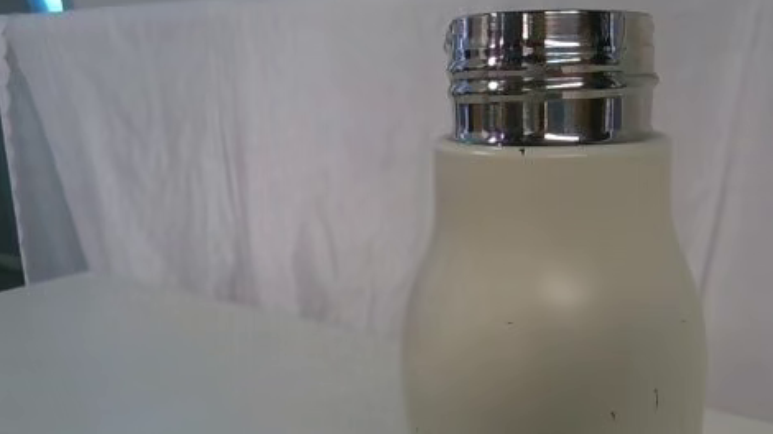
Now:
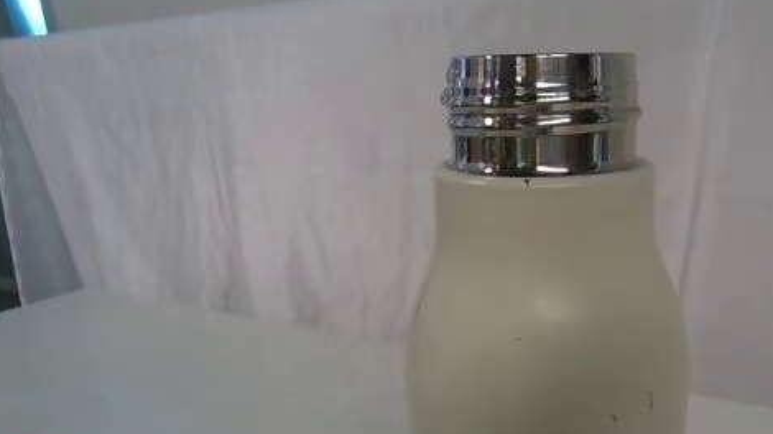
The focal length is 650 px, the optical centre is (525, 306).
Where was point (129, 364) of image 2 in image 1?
[130, 351]
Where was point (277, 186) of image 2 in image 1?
[288, 176]
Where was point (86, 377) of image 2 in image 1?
[85, 363]
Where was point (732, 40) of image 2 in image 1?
[765, 45]
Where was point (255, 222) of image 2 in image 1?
[264, 211]
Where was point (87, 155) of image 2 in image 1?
[97, 136]
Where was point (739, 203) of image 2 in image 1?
[764, 213]
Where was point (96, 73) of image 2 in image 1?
[109, 52]
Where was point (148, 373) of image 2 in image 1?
[149, 362]
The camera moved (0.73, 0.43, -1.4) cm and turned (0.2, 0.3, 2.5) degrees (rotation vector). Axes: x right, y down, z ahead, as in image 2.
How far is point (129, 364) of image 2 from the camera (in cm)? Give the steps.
Same point in image 1: (130, 351)
Lens distortion: small
With the camera's turn undone = (130, 351) rotated by (-0.2, -0.3, -2.5) degrees = (128, 371)
Disparity in y = 371 - 364 = 7 px, too small to triangulate
Estimated depth ≈ 57.8 cm
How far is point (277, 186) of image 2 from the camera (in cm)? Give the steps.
Same point in image 1: (288, 176)
Lens distortion: small
With the camera's turn undone = (288, 176) rotated by (-0.2, -0.3, -2.5) degrees = (279, 189)
Disparity in y = 189 - 186 = 3 px, too small to triangulate
Estimated depth ≈ 69.2 cm
